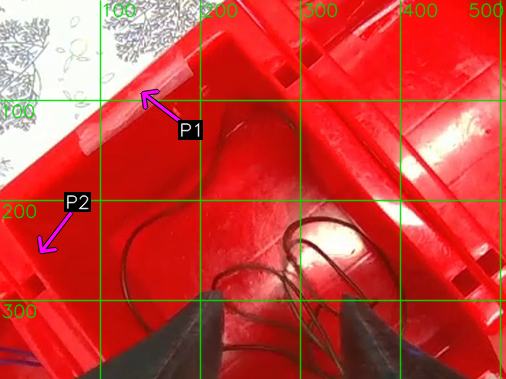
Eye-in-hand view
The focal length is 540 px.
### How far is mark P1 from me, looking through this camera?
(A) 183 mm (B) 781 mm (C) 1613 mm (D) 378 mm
A

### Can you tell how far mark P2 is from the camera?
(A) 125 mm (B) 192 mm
B

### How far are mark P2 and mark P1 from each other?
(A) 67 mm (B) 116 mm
A

